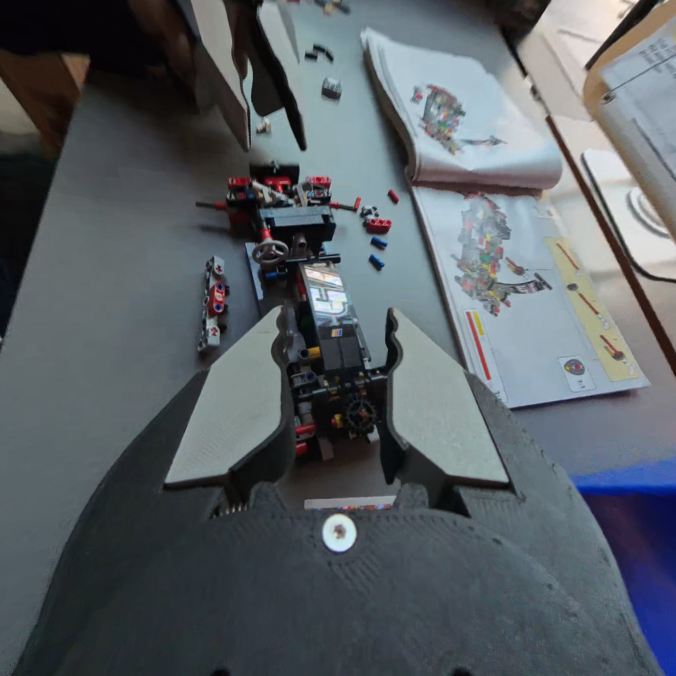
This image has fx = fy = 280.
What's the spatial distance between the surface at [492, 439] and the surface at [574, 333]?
0.293 m

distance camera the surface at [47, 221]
0.208 m

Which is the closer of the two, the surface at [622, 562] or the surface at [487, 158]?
the surface at [622, 562]

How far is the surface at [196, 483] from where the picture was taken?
0.061 m

